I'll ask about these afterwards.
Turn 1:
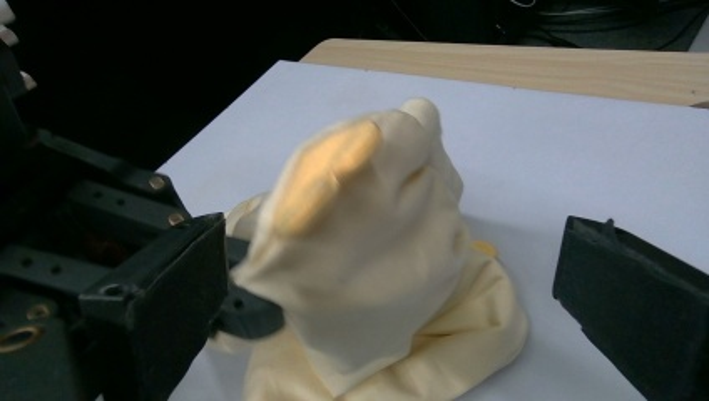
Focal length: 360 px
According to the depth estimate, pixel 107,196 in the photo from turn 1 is 136 mm from the camera.
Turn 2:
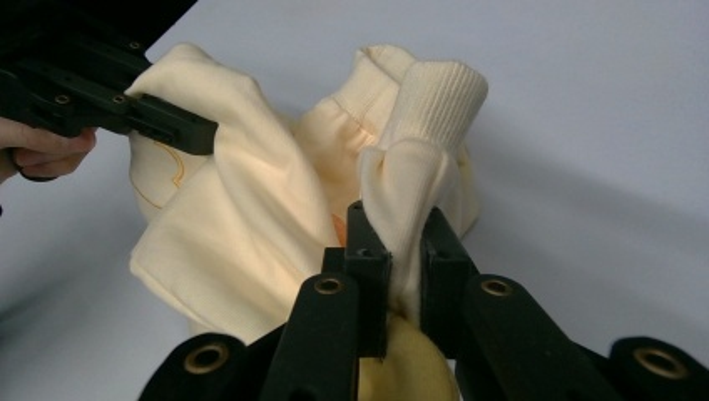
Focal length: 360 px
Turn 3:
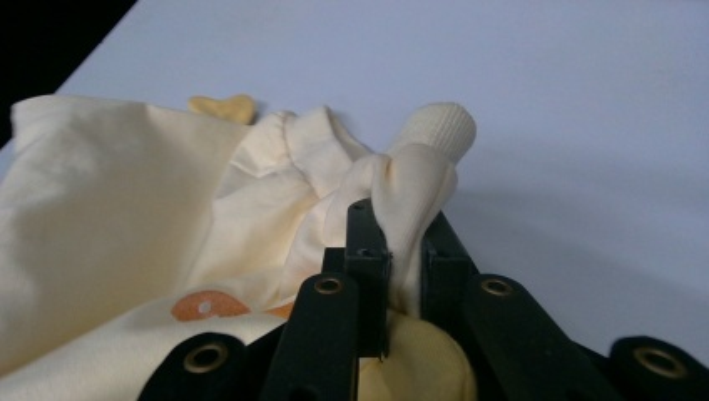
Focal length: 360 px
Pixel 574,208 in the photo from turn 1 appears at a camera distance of 249 mm.
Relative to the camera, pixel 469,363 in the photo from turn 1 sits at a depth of 196 mm.
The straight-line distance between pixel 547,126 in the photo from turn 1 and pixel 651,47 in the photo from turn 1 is 1381 mm.
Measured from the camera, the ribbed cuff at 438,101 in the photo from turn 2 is 99 mm away.
